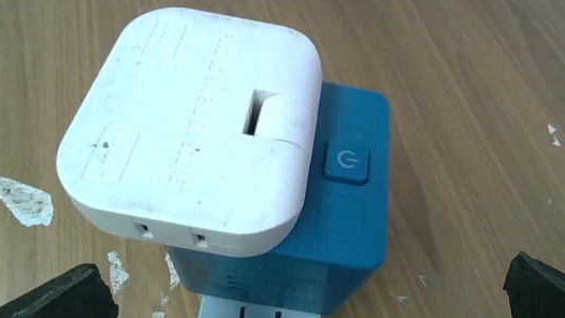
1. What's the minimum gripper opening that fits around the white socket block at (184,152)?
The real width of the white socket block at (184,152) is roughly 5.6 centimetres.
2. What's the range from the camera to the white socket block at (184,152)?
Along the camera's viewing axis, the white socket block at (184,152) is 9.6 centimetres out.
